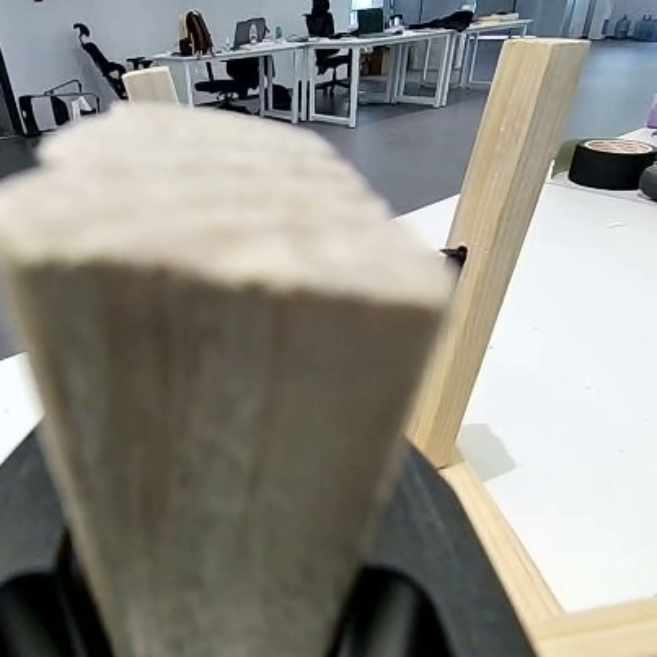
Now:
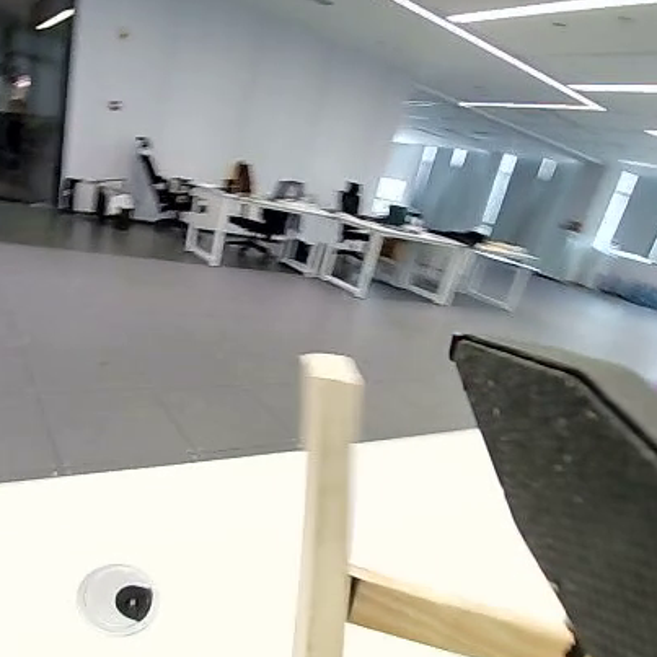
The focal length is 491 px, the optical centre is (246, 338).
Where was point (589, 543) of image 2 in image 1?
on the gripper
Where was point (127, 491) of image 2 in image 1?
hidden
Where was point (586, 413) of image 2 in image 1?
on the gripper
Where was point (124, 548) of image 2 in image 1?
hidden
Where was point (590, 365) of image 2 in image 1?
moved
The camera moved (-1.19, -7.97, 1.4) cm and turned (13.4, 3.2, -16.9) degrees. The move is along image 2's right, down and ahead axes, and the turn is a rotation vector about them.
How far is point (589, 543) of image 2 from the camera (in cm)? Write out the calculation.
In image 1: it moves with the camera, so can't triangulate
Depth ≈ 6.2 cm
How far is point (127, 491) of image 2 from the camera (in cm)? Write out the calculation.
In image 1: hidden, so can't triangulate
Depth ≈ 46.8 cm
